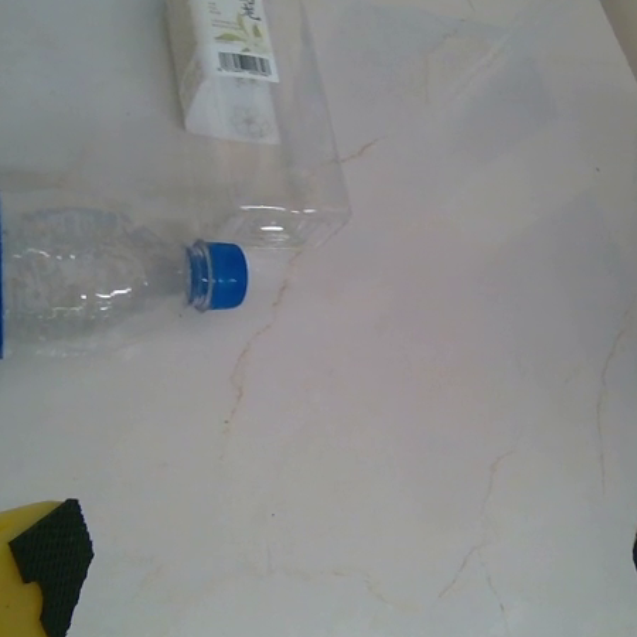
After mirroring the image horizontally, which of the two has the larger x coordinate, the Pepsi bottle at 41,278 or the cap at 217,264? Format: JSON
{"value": "the Pepsi bottle"}
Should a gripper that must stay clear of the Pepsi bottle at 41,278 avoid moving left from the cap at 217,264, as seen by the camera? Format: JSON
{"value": "yes"}
